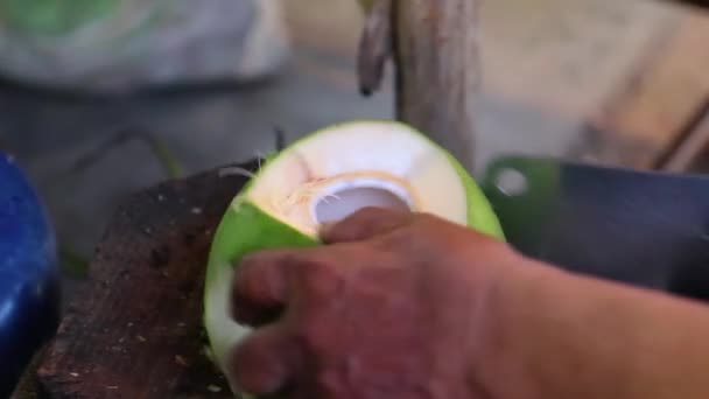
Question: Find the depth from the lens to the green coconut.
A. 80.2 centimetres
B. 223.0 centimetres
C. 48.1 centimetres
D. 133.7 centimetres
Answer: A.

